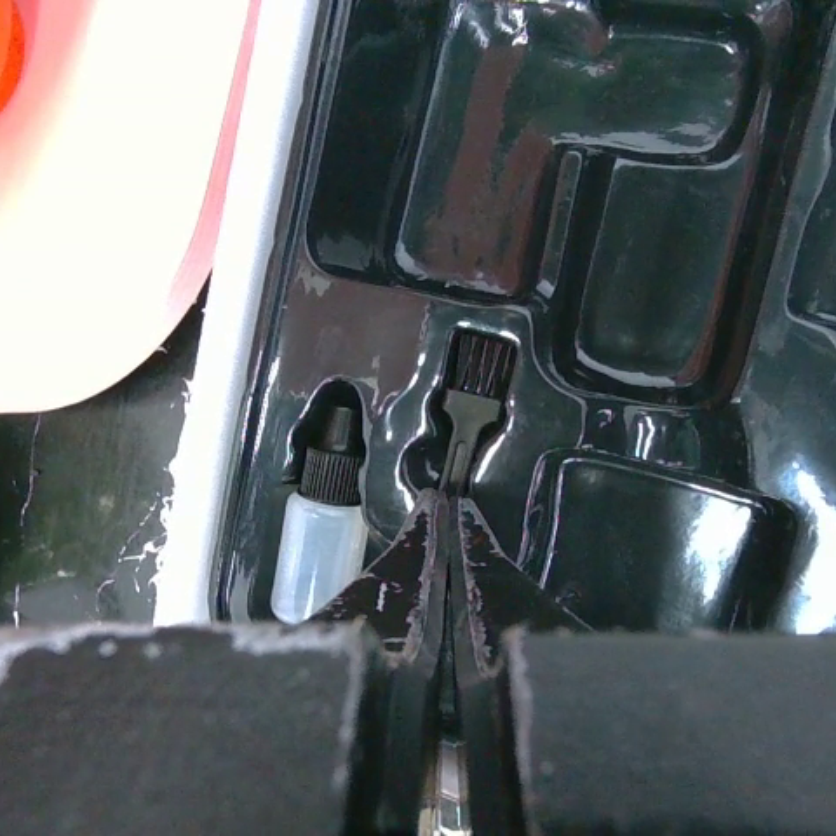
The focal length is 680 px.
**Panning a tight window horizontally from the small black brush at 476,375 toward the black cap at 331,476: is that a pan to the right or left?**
left

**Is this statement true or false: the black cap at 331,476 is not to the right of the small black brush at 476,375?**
true

